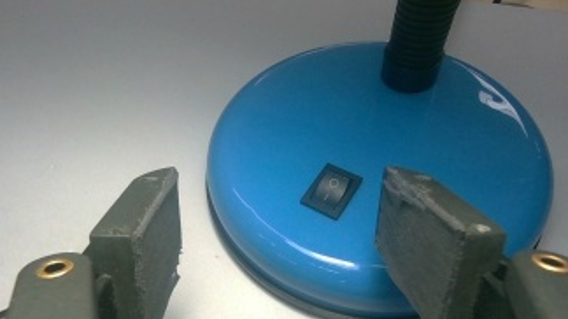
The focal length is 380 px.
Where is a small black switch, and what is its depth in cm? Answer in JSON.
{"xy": [330, 191], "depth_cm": 14.0}
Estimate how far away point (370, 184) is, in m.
0.142
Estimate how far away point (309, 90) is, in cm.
17.4
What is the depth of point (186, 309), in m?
0.149
